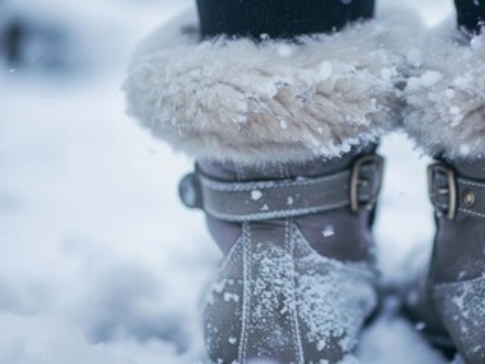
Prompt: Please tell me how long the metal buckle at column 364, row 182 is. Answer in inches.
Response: around 1.4 in

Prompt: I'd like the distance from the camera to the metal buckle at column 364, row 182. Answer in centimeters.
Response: around 66.5 cm

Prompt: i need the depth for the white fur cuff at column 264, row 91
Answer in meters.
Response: around 0.594 m

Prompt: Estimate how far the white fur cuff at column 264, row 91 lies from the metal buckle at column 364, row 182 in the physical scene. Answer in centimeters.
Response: around 10.2 cm

